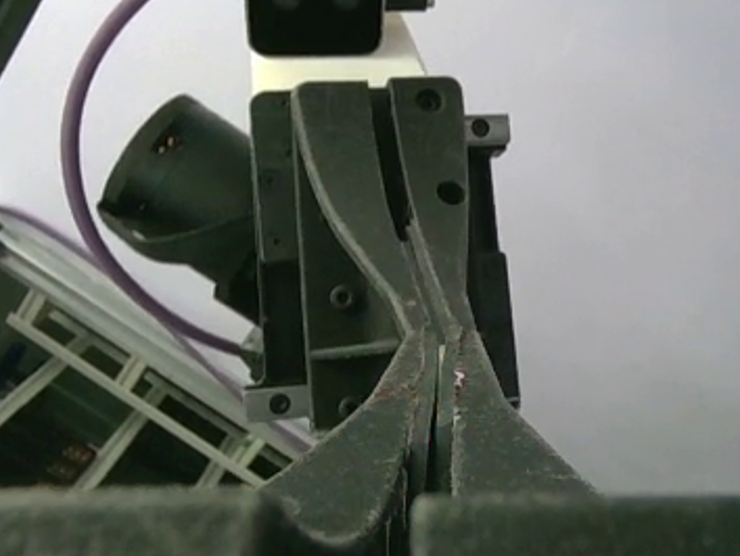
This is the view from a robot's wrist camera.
What is the distance between the camera and the surface at 320,329?
Answer: 9 inches.
Depth to the surface at 546,279, please.
Answer: 31 inches.
How far is the surface at 320,329 located from the surface at 379,63?
Answer: 4 inches.
Range to the surface at 34,337?
Answer: 107 inches.
